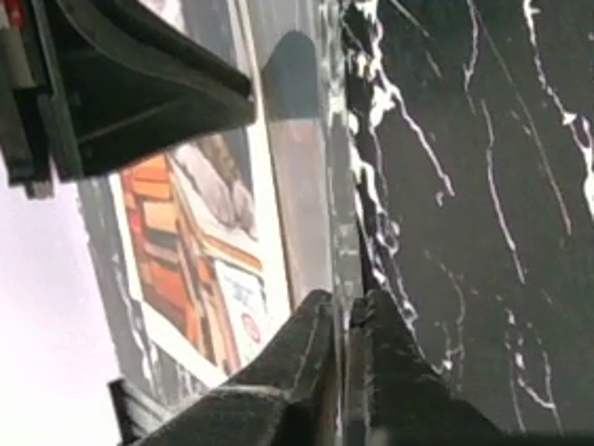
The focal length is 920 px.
Of point (x=510, y=271) and point (x=32, y=415), the one nearer the lens is point (x=510, y=271).
The vector from point (x=463, y=318) to point (x=487, y=305) has a length of 1.6cm.
Measured from the camera, point (x=463, y=318) is 30.2cm away.
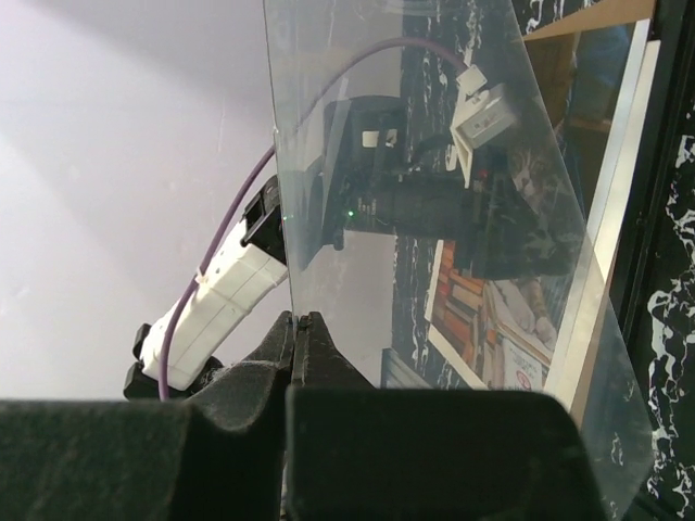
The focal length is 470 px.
The vector from point (x=225, y=73) to point (x=662, y=328) has a length of 74.7cm.
Measured from the camera, point (x=595, y=37) is 42.4cm away.
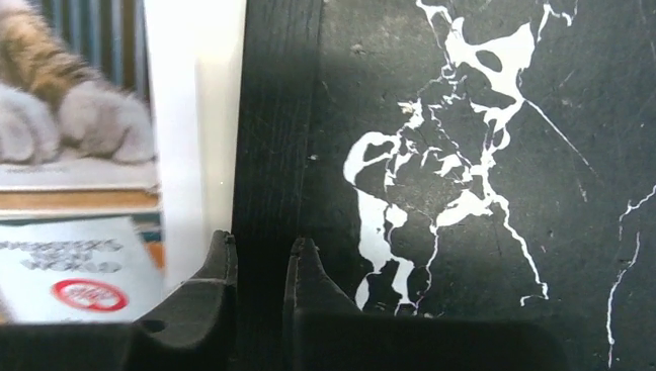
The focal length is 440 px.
The vector from point (x=177, y=33) to point (x=161, y=248) has a length of 7.6cm.
Measured from the camera, point (x=99, y=255) is 15.9cm away.
